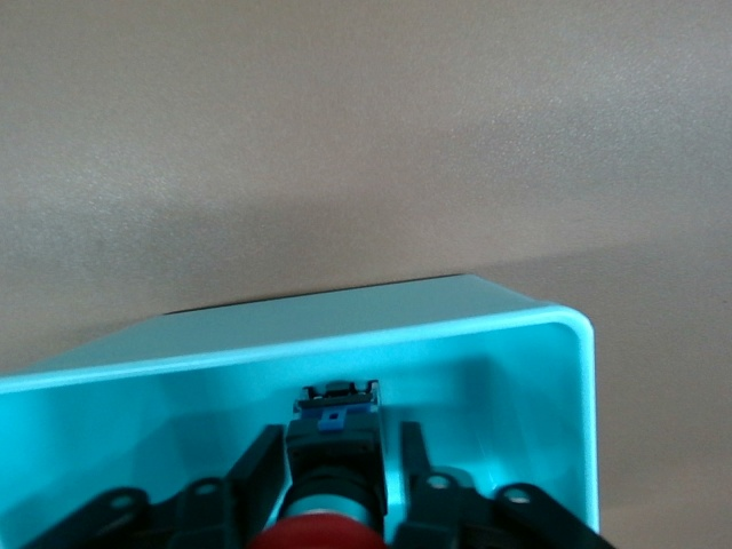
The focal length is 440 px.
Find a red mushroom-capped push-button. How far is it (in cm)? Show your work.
Pixel: (325, 527)
Edges: (263, 530), (374, 530)
Size in pixels = 374 − 263 = 111 px
True size ≈ 2.5 cm
Depth = focal length × true size / size in pixels = 440 × 2.5 / 111 = 9.9 cm
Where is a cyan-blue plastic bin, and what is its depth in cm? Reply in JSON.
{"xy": [539, 378], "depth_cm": 12.0}
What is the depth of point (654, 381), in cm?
17.2
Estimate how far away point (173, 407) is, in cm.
17.3
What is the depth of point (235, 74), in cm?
14.9
